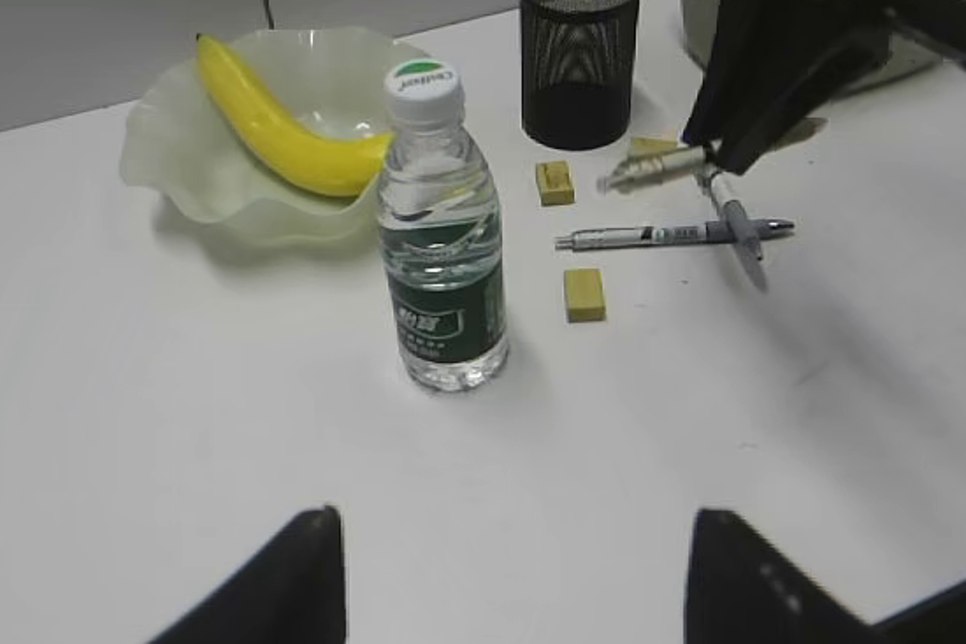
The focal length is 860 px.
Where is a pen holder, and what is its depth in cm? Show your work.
Position in the image: (580, 48)
Opposite edges: (520, 53), (634, 53)
Span in pixels = 634 - 520 = 114 px
Physical span ≈ 7.4 cm
Depth = focal length * physical span / span in pixels = 860 * 7.4 / 114 = 55.8 cm
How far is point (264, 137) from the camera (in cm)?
56.7
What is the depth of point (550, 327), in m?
0.485
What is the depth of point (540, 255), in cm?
52.6
